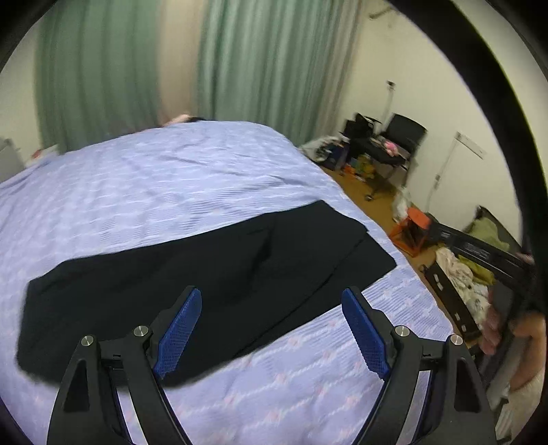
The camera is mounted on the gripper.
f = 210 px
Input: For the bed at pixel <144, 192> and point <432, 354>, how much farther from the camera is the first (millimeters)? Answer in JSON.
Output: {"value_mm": 408}
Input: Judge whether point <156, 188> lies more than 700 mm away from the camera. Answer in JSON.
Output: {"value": false}
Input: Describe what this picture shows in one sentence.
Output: A pair of black trousers lies spread out on a bed with a pale patterned sheet, with gripper jaws at the bottom, curtains behind, and a chair and other belongings along the wall to the right.
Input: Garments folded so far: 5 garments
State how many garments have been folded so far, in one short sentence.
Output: So far, 5 garments have been folded.
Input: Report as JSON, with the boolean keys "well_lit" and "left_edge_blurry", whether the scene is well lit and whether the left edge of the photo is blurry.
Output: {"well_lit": true, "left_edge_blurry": true}
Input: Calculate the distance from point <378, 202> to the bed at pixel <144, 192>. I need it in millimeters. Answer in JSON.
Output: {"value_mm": 1656}
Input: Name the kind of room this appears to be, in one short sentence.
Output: It appears to be a bedroom.
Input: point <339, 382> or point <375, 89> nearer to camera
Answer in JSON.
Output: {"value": "point <339, 382>"}
